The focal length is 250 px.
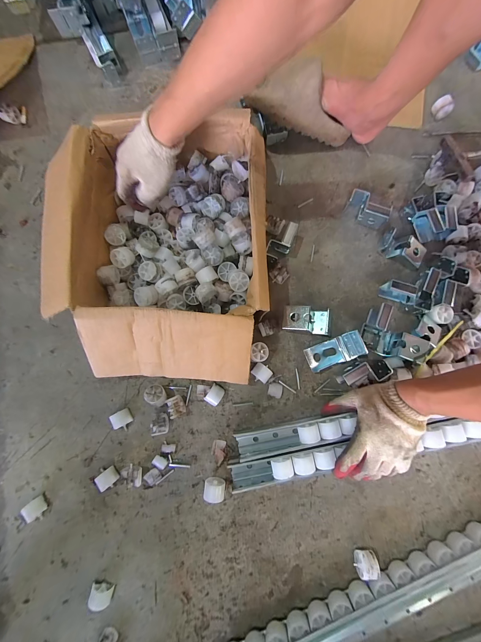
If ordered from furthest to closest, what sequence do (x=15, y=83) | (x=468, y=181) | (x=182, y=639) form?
1. (x=15, y=83)
2. (x=468, y=181)
3. (x=182, y=639)

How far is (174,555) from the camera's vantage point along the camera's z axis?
1.369ft

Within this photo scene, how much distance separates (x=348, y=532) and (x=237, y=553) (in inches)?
7.56

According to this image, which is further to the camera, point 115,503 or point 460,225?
point 460,225

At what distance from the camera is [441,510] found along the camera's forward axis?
428 millimetres

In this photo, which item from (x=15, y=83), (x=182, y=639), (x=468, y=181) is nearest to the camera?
(x=182, y=639)

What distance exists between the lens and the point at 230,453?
44.1cm

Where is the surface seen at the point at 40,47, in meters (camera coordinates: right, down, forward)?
(-0.497, -0.679, 0.618)

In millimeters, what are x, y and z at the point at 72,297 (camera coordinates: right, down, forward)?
(-245, -35, 362)

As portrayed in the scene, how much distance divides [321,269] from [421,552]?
1.684ft

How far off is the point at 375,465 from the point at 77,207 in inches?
23.86

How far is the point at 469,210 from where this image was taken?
48.7cm

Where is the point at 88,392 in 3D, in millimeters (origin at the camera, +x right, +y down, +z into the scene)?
(-284, 133, 465)

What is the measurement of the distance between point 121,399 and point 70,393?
9.6 cm

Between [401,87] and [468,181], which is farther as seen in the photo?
[468,181]

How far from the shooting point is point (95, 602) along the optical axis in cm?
39.5

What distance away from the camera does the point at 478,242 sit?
1.622 ft

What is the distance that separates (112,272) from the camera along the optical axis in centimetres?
44.3

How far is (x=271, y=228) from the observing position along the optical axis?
0.50m

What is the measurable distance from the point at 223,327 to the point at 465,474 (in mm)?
501

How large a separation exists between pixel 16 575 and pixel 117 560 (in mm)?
169

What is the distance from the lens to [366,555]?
0.40 meters

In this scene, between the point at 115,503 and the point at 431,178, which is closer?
the point at 115,503
